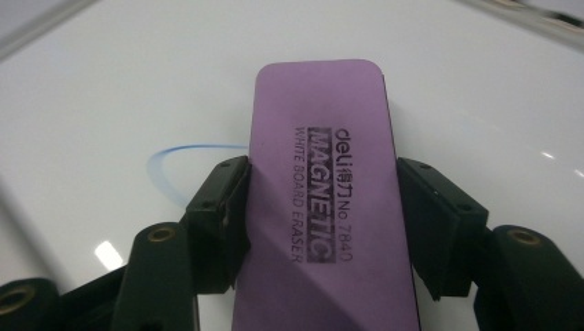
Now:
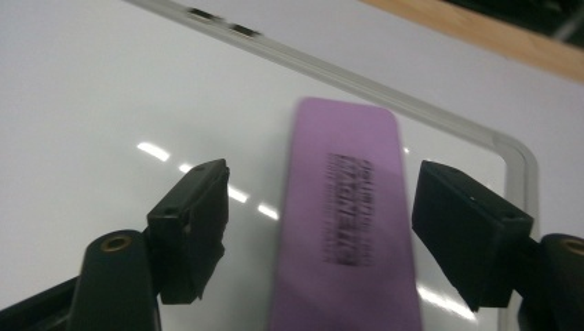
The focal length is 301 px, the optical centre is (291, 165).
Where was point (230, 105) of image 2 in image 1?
[570, 129]
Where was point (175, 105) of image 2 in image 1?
[493, 121]
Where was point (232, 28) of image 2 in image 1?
[548, 17]
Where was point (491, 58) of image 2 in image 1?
out of view
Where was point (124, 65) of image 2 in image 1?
[420, 62]
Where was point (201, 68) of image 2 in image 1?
[516, 72]
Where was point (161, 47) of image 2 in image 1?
[458, 41]
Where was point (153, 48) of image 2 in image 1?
[449, 42]
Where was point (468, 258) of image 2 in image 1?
on the gripper
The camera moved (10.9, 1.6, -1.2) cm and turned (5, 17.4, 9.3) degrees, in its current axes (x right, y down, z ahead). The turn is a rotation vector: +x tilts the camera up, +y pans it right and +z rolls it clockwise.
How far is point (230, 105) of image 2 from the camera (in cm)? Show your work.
Match in image 1: (570, 129)
Lens distortion: small
Corrected for the turn = (570, 129) rotated by (-5, -17.4, -9.3) degrees = (427, 130)
Disparity in x = 427 − 230 = 197 px
Pixels from centre = 427 − 291 = 136 px
Depth = (focal length × move right − pixels from centre × move ahead) / disparity = (301 × 10.9 − 136 × (-1.2)) / 197 = (3280.9 − (-163.2)) / 197 = 3444.1 / 197 = 17.5 cm
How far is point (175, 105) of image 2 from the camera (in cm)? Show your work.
Match in image 1: (493, 121)
Lens distortion: small
Corrected for the turn = (493, 121) rotated by (-5, -17.4, -9.3) degrees = (373, 131)
Disparity in x = 373 − 175 = 198 px
Pixels from centre = 373 − 291 = 82 px
Depth = (focal length × move right − pixels from centre × move ahead) / disparity = (301 × 10.9 − 82 × (-1.2)) / 198 = (3280.9 − (-98.4)) / 198 = 3379.3 / 198 = 17.1 cm
